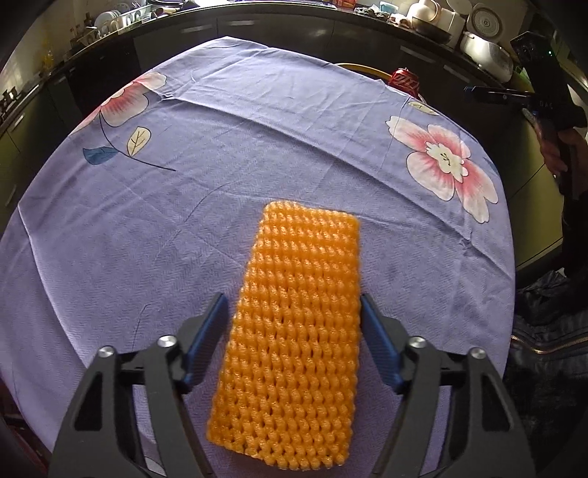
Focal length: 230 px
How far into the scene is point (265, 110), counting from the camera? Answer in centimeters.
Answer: I'd estimate 20.5 centimeters.
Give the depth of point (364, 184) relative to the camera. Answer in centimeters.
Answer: It's 17.0 centimeters away.
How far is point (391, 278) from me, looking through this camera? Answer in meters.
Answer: Estimated at 0.138 meters.
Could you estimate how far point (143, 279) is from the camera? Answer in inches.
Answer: The depth is 4.8 inches.
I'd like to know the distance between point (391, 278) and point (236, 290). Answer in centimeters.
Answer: The distance is about 9.9 centimeters.
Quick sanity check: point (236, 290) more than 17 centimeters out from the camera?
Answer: No
